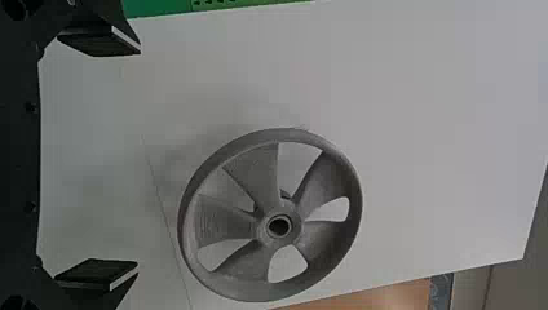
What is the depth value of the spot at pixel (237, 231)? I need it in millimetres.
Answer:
412
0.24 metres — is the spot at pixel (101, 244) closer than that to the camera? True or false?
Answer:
false
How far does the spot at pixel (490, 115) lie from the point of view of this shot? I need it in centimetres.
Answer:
52.9
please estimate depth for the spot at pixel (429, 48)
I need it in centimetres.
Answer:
47.0
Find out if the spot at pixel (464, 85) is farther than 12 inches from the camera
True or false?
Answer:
true
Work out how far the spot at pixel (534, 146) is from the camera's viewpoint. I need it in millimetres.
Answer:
567
